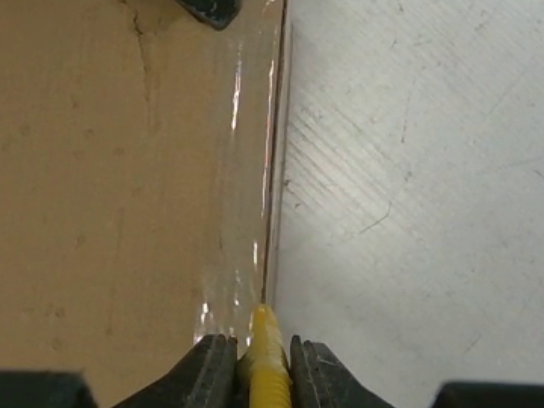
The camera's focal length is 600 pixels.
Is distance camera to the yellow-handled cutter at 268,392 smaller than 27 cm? Yes.
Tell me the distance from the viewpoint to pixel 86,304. ~21.6 cm.
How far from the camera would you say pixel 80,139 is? ~22.0 cm.
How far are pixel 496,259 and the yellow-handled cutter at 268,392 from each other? ~18.8 cm.
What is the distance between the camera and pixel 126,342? ~21.5 cm.
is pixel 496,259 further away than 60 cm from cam No.
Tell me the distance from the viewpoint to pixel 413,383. ~27.0 cm.
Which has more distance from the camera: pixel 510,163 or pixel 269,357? Pixel 510,163.
